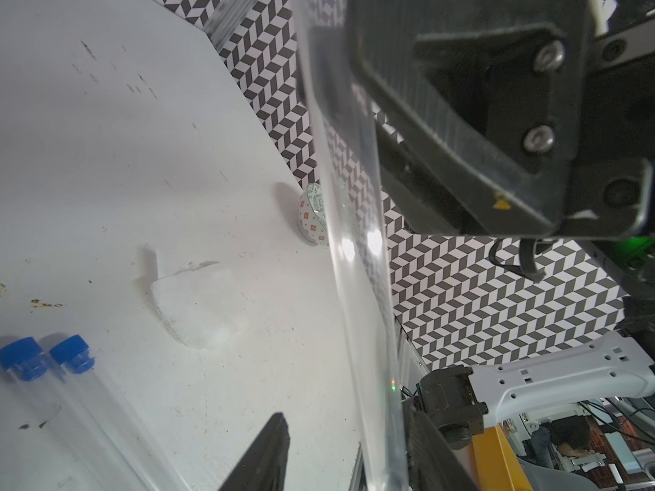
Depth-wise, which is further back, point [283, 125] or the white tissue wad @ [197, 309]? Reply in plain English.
From the camera's viewpoint, the farther of point [283, 125] and the white tissue wad @ [197, 309] is point [283, 125].
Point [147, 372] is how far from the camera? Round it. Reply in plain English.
The distance between the camera and point [147, 372] comes out to 8 inches.
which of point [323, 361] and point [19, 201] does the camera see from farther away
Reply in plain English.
As for point [323, 361] and point [19, 201], the farther away is point [323, 361].
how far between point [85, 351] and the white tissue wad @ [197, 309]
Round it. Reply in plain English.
The 3D distance between point [85, 351] and the white tissue wad @ [197, 309] comes to 3 inches.
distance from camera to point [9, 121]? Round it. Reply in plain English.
The z-distance from the camera to point [9, 121] is 8 inches.
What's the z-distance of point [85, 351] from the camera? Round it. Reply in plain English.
The depth of point [85, 351] is 7 inches.
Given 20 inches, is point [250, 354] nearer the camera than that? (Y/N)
Y.
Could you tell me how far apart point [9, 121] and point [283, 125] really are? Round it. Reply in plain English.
Going straight from point [9, 121] to point [283, 125] covers 19 inches.
